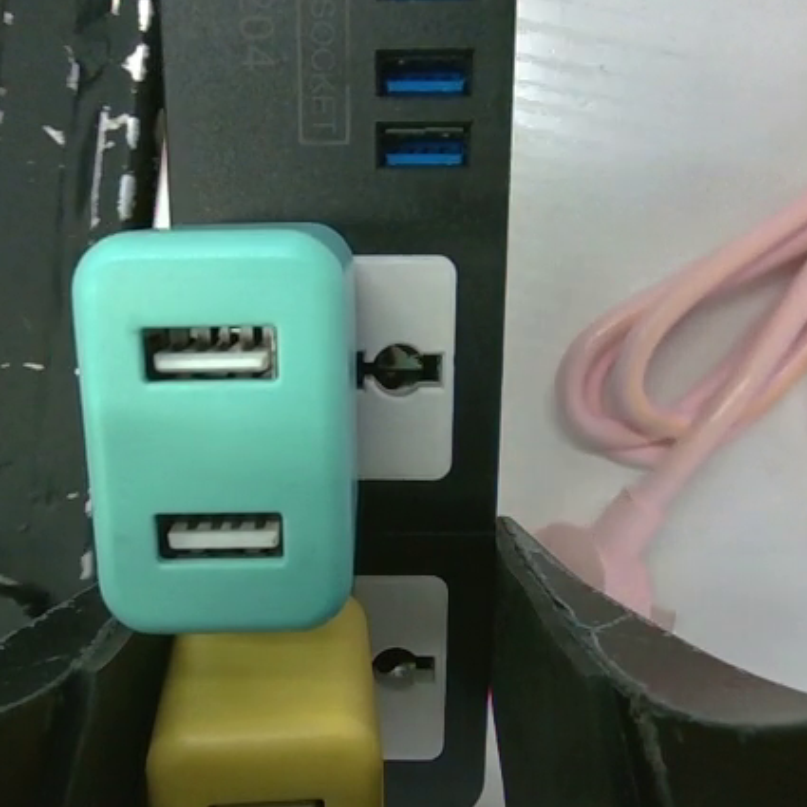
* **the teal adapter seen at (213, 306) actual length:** 4 centimetres
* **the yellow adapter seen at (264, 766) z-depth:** 9 centimetres
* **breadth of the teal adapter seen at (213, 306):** 3 centimetres
